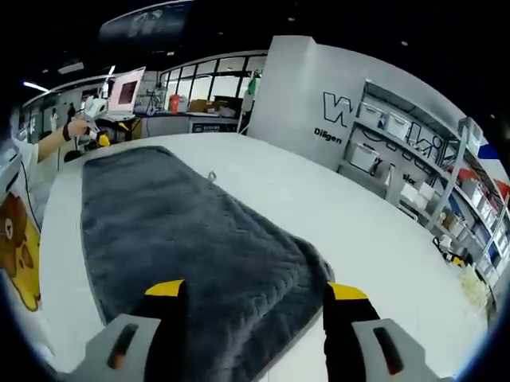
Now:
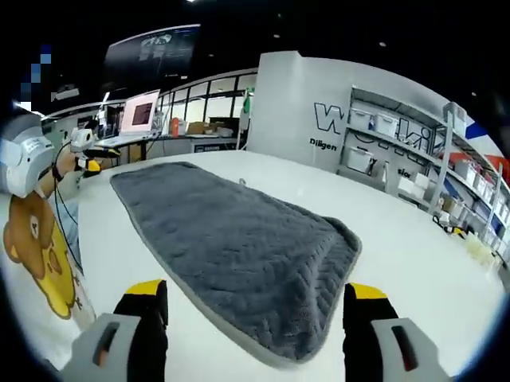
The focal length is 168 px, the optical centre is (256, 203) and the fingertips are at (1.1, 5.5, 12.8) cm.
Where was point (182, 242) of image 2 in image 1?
[108, 261]
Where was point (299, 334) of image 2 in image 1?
out of view
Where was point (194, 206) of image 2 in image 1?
[143, 208]
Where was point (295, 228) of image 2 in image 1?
[247, 256]
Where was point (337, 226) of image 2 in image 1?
[309, 256]
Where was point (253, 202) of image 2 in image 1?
[211, 209]
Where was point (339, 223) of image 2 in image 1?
[312, 251]
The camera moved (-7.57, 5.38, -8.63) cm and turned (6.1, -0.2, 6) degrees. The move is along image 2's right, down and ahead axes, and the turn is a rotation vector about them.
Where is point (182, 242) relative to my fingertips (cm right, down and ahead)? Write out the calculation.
Same point in image 1: (108, 261)
Lens distortion: too large to triangulate
Depth by eye ≈ 22.7 cm
Right of the camera ≈ -11.0 cm
Down from the camera ≈ 5.7 cm
Offset = (right, down, depth) - fingertips = (-11.0, 5.7, 22.7) - (1.1, 5.5, 12.8) = (-12.1, 0.2, 9.9) cm
Between the fingers? no
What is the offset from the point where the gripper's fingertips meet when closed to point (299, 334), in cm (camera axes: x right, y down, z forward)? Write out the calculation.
Same point in image 1: out of view, so can't triangulate
Depth by eye ≈ 12.1 cm
Right of the camera ≈ 4.1 cm
Down from the camera ≈ 12.6 cm
Offset = (right, down, depth) - fingertips = (4.1, 12.6, 12.1) - (1.1, 5.5, 12.8) = (3.0, 7.1, -0.7) cm
Between the fingers? no
